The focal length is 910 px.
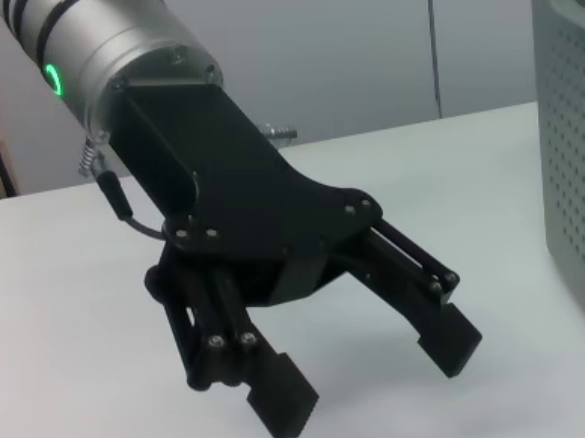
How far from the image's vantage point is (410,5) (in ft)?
2.575

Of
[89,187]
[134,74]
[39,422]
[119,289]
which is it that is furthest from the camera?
[89,187]

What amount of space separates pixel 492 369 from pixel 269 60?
0.452 metres

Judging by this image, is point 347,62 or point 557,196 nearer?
point 557,196

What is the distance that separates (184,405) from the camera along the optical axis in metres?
0.439

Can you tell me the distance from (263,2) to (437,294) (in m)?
0.487

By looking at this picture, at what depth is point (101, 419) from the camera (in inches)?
17.32

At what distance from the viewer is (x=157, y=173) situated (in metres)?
0.351

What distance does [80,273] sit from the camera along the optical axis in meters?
0.580

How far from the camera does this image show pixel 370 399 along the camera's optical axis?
1.374 ft

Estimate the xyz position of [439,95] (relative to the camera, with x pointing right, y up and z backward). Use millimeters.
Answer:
(134, 113, -825)

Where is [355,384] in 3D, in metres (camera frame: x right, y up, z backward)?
(0.029, -0.078, -0.431)

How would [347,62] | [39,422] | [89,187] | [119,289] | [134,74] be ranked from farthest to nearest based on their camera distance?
[347,62] → [89,187] → [119,289] → [39,422] → [134,74]

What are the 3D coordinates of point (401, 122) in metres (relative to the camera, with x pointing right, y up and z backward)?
(0.101, 0.089, -0.836)

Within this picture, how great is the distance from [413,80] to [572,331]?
1.382 feet

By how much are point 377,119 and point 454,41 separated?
10.0 centimetres

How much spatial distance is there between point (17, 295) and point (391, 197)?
239 millimetres

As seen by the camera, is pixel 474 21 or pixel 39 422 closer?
pixel 39 422

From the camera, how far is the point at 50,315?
53.8 centimetres

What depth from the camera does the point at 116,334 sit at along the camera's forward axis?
50.7 centimetres

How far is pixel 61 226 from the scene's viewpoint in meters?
0.649

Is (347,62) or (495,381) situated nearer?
(495,381)

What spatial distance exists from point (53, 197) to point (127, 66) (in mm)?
353
